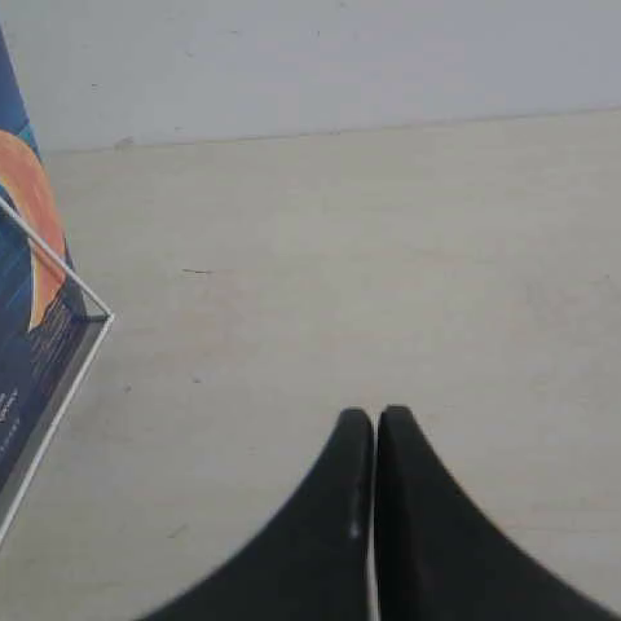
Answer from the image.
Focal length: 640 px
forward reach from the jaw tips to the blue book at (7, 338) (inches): 7.8
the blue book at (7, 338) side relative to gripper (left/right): left
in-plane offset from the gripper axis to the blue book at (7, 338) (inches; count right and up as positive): (-7.3, -2.7)
